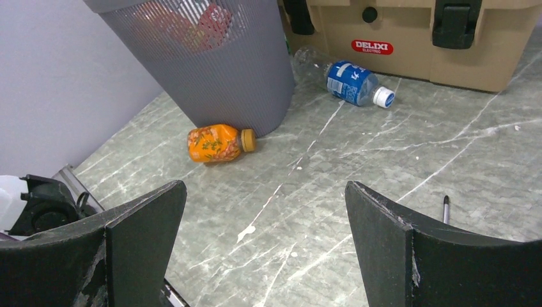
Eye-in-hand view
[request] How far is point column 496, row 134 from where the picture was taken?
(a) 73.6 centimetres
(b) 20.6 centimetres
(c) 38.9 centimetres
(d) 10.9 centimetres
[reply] (c)
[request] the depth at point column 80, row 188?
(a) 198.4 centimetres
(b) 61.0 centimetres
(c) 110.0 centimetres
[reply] (b)
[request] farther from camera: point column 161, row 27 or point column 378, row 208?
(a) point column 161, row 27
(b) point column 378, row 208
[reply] (a)
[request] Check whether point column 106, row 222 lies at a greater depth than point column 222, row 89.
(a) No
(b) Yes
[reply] (a)
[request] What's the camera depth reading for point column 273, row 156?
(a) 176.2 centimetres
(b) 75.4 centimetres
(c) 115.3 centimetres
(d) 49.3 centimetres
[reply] (d)
